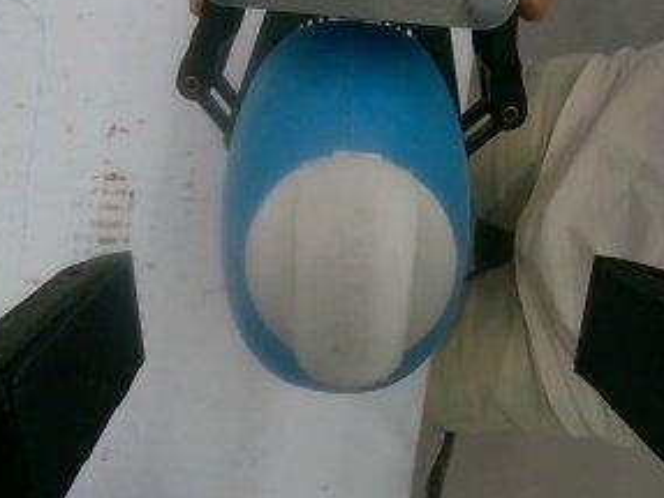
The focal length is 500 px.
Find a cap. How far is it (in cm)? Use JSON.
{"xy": [350, 269], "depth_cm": 7.4}
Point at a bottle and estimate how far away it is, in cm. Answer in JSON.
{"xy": [343, 112], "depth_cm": 9.4}
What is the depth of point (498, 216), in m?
0.548
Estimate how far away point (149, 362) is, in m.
0.364
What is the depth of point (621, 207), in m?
0.418
